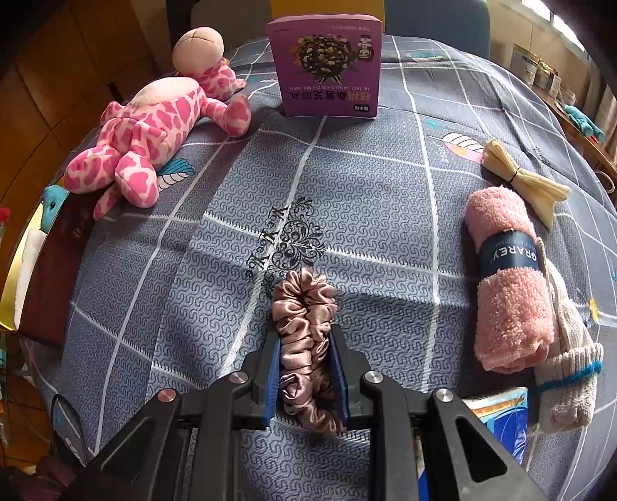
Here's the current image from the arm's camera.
Can you tell how far the spot at pixel x=448, y=139 is from the camera? Roughly is fine. Use a full sentence.
From the viewpoint of this photo, the spot at pixel x=448, y=139 is 19 centimeters away.
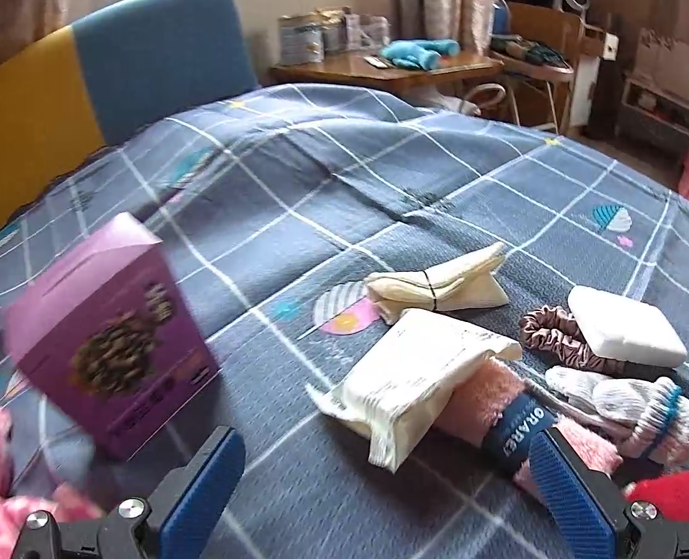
Can you tell how far the spot at pixel x=183, y=533 is from the camera? Roughly is fine. Use a full sentence.
From the viewpoint of this photo, the spot at pixel x=183, y=533 is 7 centimeters away.
